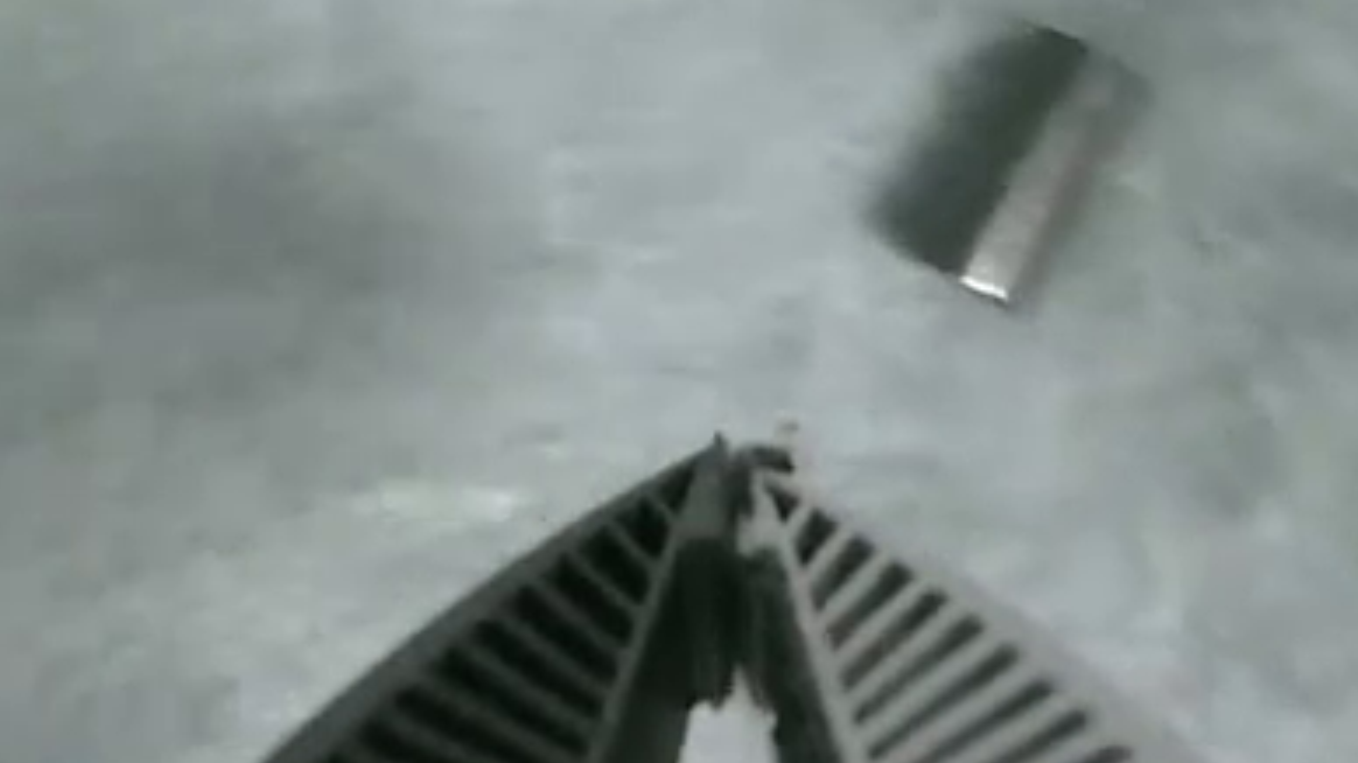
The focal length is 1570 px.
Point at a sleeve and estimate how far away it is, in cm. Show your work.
Location: (1009, 159)
Edges: (939, 271), (1076, 35)
Size in pixels = √((1076 − 939)² + (271 − 35)²) = 273 px
Real size ≈ 3.5 cm
Distance from the camera = focal length × real size / size in pixels = 1570 × 3.5 / 273 = 20.1 cm
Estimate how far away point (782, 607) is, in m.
0.111
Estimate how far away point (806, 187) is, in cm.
21.3
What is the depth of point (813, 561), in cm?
11.4
